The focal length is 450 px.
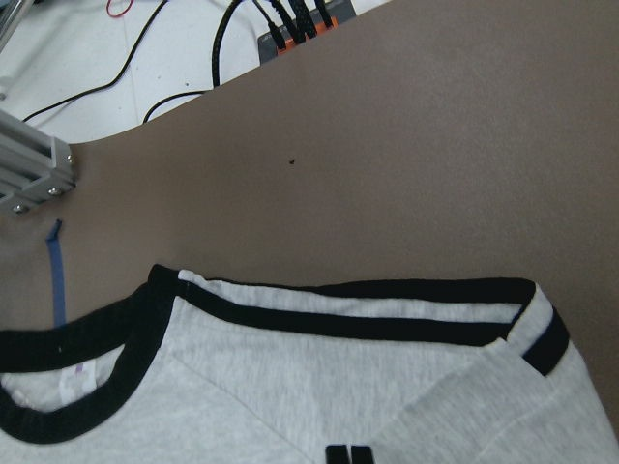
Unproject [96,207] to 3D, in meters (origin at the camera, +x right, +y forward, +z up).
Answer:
(-0.153, 0.319, 0.017)

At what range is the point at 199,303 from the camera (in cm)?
26.5

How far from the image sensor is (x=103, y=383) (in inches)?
10.88

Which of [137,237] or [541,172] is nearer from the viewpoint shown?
[541,172]

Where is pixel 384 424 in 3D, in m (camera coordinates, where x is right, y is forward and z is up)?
(0.035, 0.214, -0.093)

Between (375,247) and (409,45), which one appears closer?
(375,247)

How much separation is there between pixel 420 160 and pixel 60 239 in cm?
25.7

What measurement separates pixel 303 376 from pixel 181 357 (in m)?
0.076

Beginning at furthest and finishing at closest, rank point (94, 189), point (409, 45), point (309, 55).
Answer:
point (94, 189) → point (309, 55) → point (409, 45)

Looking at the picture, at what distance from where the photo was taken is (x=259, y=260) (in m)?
0.267

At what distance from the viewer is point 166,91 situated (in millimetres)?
475

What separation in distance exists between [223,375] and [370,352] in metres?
0.085

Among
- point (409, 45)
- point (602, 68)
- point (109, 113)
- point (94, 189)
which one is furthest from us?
point (109, 113)

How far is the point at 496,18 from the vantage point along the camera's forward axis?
0.260 meters

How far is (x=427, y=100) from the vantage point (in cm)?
26.0

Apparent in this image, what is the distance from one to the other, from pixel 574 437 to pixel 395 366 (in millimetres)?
78

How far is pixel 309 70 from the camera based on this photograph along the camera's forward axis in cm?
29.3

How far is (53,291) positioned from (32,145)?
0.331 ft

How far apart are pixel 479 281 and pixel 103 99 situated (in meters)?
0.462

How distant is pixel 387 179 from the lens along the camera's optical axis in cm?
25.5

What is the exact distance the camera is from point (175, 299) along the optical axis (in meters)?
0.270

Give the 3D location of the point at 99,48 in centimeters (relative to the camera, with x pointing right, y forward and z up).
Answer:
(-25.3, 53.3, 21.7)

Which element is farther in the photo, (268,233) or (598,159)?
(268,233)
